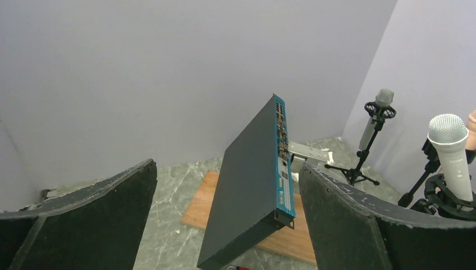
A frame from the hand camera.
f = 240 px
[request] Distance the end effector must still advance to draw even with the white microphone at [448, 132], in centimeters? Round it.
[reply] Approx. 16 centimeters.
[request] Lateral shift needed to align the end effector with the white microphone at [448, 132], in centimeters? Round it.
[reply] About 33 centimeters right, I think.
